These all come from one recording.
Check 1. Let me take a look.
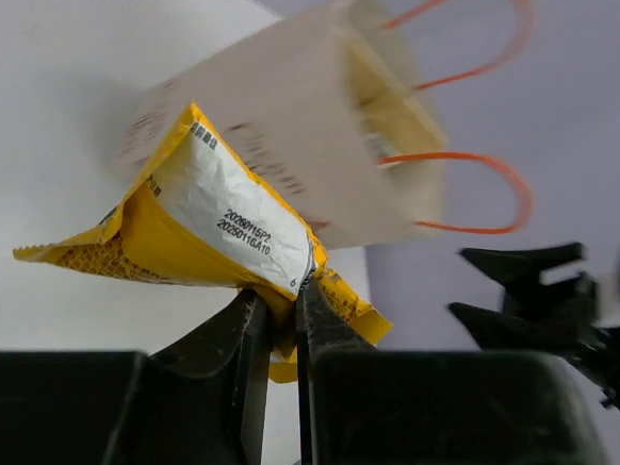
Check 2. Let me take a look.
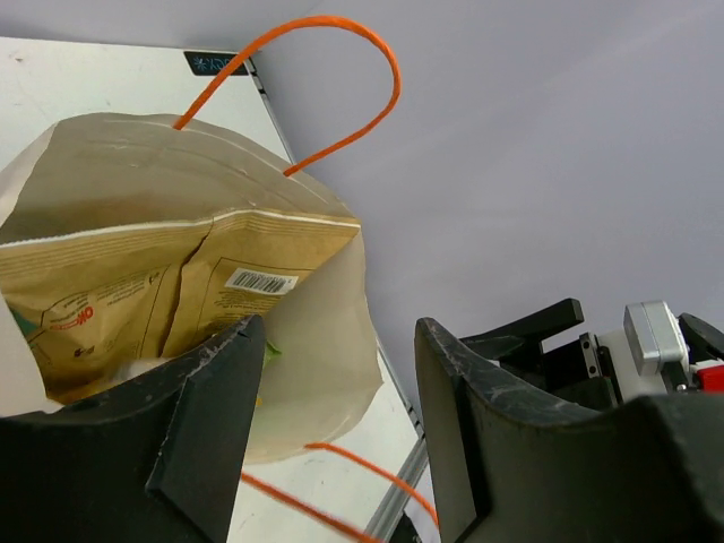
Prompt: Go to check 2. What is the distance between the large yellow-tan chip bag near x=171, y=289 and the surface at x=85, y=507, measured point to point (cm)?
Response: About 21.0 cm.

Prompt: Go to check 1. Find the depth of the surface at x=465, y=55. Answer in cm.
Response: About 79.4 cm.

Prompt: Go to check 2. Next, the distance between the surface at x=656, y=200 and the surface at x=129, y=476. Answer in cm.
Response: About 63.6 cm.

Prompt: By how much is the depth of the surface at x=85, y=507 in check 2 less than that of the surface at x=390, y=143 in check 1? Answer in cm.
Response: 35.9 cm.

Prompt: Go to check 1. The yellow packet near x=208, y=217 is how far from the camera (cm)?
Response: About 11.2 cm.

